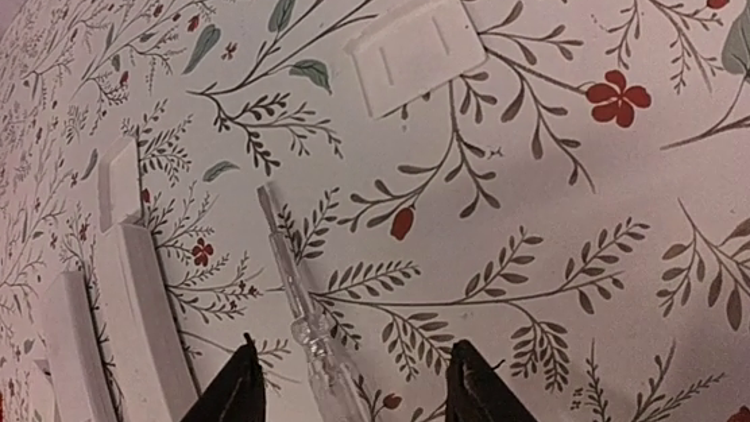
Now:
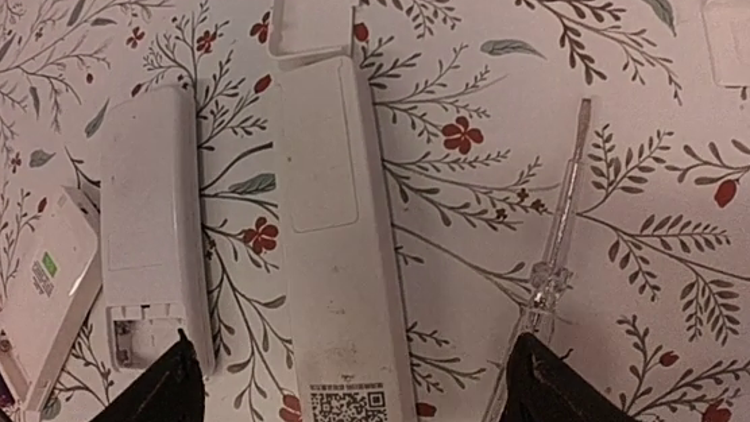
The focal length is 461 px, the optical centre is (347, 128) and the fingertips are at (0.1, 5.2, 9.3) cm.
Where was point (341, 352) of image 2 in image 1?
out of view
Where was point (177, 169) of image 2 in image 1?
[73, 328]
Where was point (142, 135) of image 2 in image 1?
[56, 311]
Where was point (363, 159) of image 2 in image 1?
[134, 293]
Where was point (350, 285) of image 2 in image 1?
[144, 381]
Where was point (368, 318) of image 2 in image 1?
[157, 401]
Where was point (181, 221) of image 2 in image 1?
[82, 363]
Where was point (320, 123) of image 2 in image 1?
[114, 275]
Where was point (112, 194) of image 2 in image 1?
[52, 356]
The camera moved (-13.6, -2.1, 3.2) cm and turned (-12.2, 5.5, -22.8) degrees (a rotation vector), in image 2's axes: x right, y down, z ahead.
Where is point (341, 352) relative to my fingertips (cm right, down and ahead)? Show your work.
Match in image 1: out of view, so can't triangulate
Estimated depth ≈ 13.5 cm
Right of the camera ≈ -0.2 cm
Down from the camera ≈ 7.1 cm
Offset = (right, down, depth) - fingertips = (-0.2, 7.1, 13.5) - (0.1, 5.2, 9.3) = (-0.3, 1.9, 4.2) cm
Between the fingers? no
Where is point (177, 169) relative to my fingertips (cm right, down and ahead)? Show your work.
Match in image 1: (73, 328)
Lens distortion: too large to triangulate
Estimated depth ≈ 18.4 cm
Right of the camera ≈ -7.1 cm
Down from the camera ≈ 1.7 cm
Offset = (right, down, depth) - fingertips = (-7.1, 1.7, 18.4) - (0.1, 5.2, 9.3) = (-7.2, -3.5, 9.1) cm
Between the fingers? no
